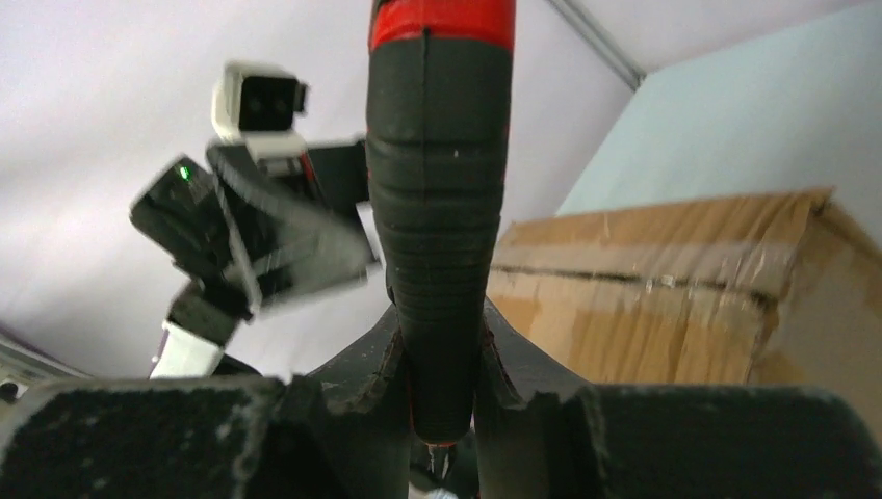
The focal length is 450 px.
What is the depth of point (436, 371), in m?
0.102
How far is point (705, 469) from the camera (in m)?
0.031
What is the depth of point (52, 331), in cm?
69.1
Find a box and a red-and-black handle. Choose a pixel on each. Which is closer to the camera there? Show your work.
Box: at (711, 290), depth ~ 22.7 cm
Red-and-black handle: at (442, 41), depth ~ 5.7 cm
Compare the depths: 5.7 < 22.7
Closer: red-and-black handle
